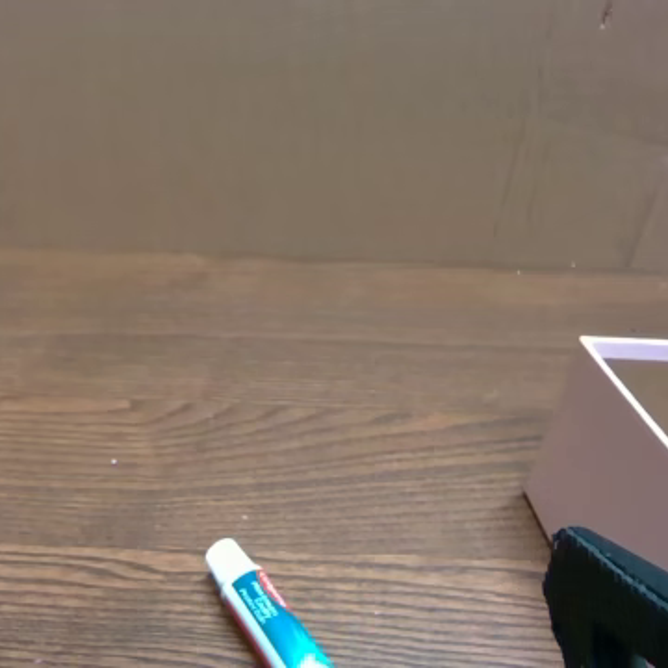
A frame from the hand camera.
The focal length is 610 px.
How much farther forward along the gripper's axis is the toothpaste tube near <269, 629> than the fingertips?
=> Close to 9.2 cm.
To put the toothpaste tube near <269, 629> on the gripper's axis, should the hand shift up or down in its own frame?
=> Go down.
